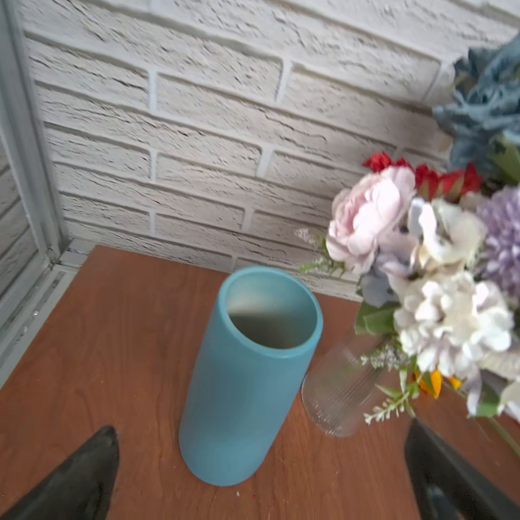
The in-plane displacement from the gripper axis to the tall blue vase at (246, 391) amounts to 1 cm to the left and 7 cm down.
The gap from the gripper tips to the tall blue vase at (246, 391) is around 10 cm.
